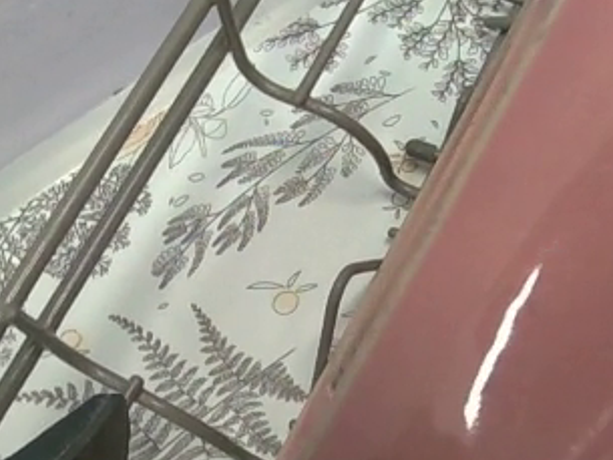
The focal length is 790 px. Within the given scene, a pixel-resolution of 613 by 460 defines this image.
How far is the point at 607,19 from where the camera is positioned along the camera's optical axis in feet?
0.225

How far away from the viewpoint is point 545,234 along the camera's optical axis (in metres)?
0.067

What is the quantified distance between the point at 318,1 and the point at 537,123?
250mm

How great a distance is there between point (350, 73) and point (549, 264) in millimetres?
233

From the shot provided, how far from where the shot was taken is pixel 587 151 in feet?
0.220

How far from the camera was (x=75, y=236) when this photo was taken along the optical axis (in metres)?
0.275

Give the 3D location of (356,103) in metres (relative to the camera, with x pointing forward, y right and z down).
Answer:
(0.285, 0.017, -0.044)

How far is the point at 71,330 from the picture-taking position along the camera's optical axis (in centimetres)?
25.9

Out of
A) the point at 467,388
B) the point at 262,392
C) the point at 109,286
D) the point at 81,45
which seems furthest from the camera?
the point at 81,45

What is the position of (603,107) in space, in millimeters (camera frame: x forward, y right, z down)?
(67, 24, -10)

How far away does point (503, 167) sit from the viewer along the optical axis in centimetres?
7.0

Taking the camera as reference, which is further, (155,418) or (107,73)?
(107,73)

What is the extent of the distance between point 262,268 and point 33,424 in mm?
91

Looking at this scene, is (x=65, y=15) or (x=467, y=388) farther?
(x=65, y=15)

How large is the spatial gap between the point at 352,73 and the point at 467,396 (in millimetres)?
234

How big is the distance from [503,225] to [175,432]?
19.1 cm

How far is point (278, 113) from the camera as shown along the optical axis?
288mm

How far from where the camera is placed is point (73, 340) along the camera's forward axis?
0.258 meters

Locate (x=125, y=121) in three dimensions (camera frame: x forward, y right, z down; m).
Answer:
(0.197, -0.045, -0.027)

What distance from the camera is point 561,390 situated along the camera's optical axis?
0.065m

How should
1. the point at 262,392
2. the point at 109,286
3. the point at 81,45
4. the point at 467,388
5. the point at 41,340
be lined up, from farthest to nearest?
the point at 81,45
the point at 109,286
the point at 262,392
the point at 41,340
the point at 467,388

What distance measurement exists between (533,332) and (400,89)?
0.745 ft

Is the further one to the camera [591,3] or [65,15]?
[65,15]
